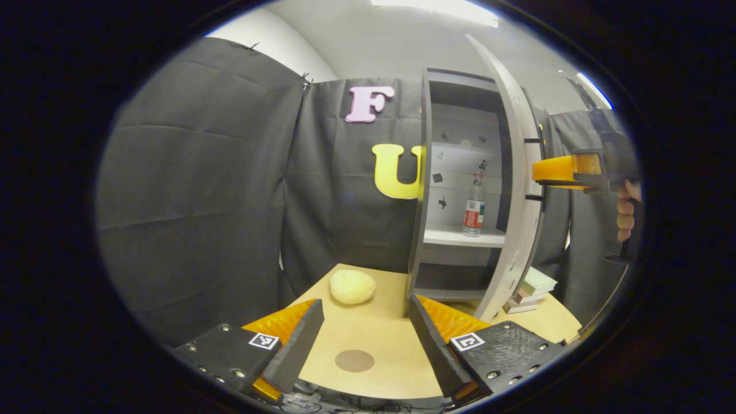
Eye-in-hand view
Input: Locate the wooden table with one point. Don't guess: give "not visible" if it isn't shown.
Output: (397, 339)
